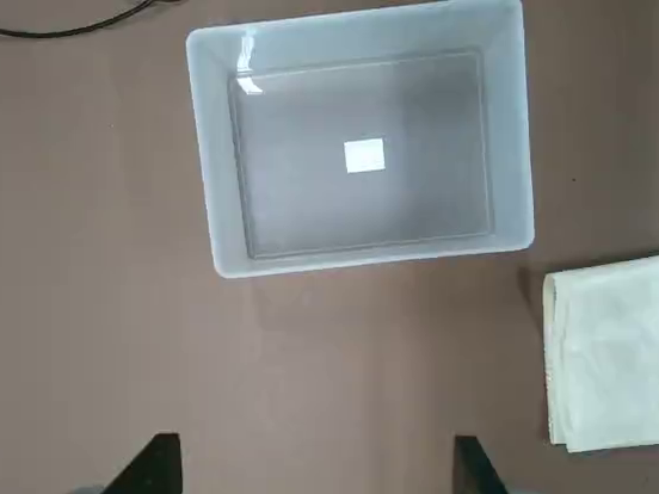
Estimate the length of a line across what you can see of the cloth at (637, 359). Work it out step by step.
Actual size: about 23.2 cm
Opposite edges: (631, 261), (643, 444)
Size in pixels = sqrt((643 - 631)^2 + (444 - 261)^2) = 183 px
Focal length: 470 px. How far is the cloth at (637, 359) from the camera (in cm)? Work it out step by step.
Depth = focal length * actual size / size in pixels = 470 * 23.2 / 183 = 59.6 cm
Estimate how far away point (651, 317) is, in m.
0.556
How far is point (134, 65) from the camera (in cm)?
54.6
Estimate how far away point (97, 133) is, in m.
0.556
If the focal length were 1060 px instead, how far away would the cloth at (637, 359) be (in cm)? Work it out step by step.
Depth = focal length * actual size / size in pixels = 1060 * 23.2 / 183 = 134.4 cm
